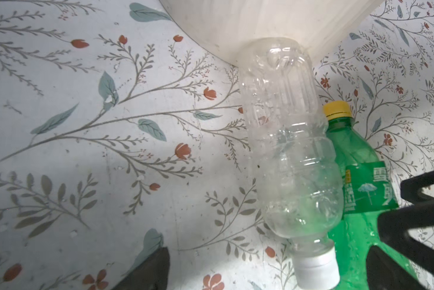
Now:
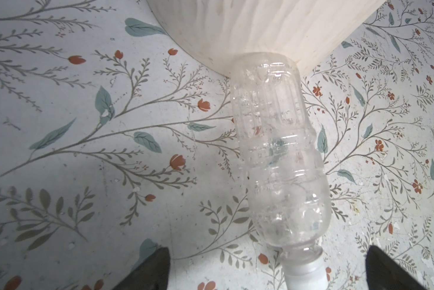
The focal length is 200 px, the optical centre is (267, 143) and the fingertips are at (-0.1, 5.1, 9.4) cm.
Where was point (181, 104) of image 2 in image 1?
[186, 92]
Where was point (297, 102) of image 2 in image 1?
[310, 90]
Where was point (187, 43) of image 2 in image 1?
[193, 29]
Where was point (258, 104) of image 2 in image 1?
[269, 91]
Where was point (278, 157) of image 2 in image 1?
[289, 146]
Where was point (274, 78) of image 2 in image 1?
[286, 63]
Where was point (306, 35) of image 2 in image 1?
[318, 19]
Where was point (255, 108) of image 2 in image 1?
[265, 95]
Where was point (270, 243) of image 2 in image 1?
[279, 235]
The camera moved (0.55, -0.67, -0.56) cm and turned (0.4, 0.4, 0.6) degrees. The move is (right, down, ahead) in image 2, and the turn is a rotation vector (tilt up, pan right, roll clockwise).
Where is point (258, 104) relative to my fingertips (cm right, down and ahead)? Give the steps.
Same point in image 1: (269, 91)
Lens distortion: small, but non-square pixels can throw off triangulation
Depth by eye: about 14.3 cm
Right of the camera: about -0.6 cm
Down from the camera: about -2.6 cm
From the fingertips = (right, down, depth) - fingertips = (-0.6, -2.6, 14.3) - (-0.1, 5.1, 9.4) = (-0.5, -7.7, 4.9) cm
Between the fingers? no
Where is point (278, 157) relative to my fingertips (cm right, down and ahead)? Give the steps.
Same point in image 1: (289, 146)
Lens distortion: small, but non-square pixels can throw off triangulation
Depth by eye: about 13.6 cm
Right of the camera = (x - centre x) * depth / focal length = (278 - 267) * 13.6 / 200 = 0.7 cm
Down from the camera = (y - centre y) * depth / focal length = (157 - 143) * 13.6 / 200 = 1.0 cm
From the fingertips = (right, down, depth) - fingertips = (0.7, 1.0, 13.6) - (-0.1, 5.1, 9.4) = (0.8, -4.1, 4.2) cm
Between the fingers? no
